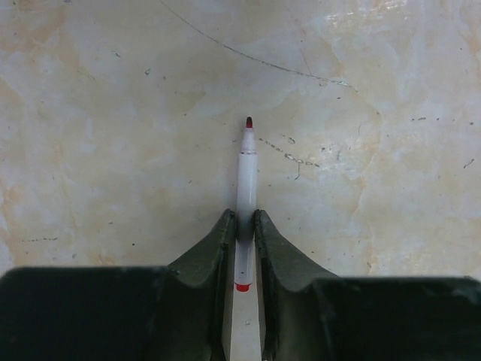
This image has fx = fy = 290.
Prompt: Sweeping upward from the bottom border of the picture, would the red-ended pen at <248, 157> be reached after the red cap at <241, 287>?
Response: Yes.

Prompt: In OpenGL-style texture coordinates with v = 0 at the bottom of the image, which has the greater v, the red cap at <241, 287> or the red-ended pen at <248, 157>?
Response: The red-ended pen.

